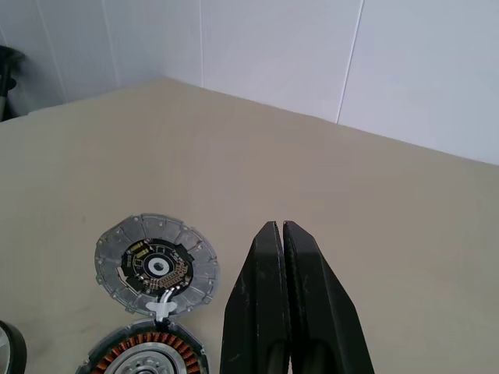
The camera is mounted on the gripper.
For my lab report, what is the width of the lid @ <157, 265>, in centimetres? Around 8.9 centimeters, I'd say.
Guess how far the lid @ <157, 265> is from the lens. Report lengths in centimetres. Looks like 22.5 centimeters.
